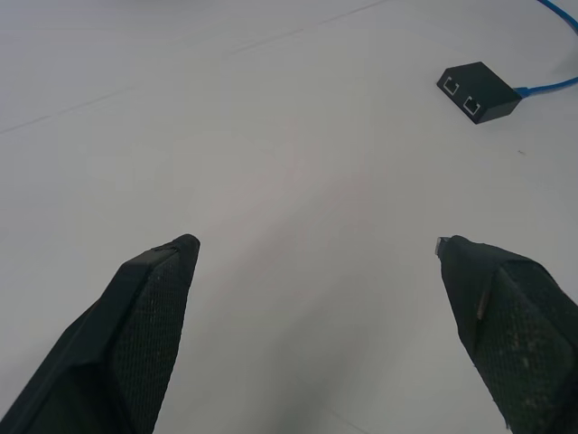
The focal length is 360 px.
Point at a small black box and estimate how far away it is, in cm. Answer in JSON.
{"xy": [482, 95], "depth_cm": 31.0}
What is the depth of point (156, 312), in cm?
7.3
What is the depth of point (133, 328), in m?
0.064
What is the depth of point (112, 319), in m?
0.061
